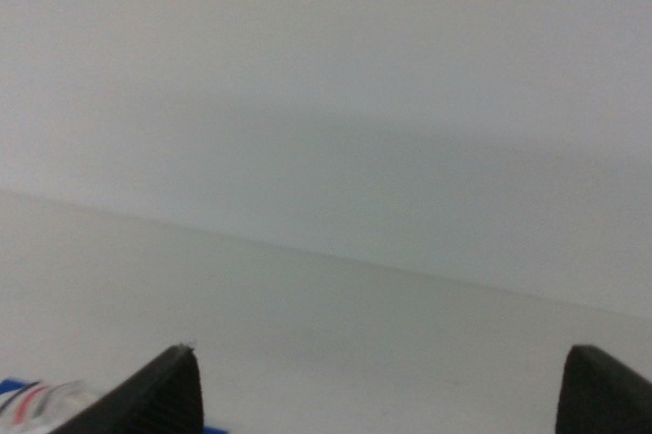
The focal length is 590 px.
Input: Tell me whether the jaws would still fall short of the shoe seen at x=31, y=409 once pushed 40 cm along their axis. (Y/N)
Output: N
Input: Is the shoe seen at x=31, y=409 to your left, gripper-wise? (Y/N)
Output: Y
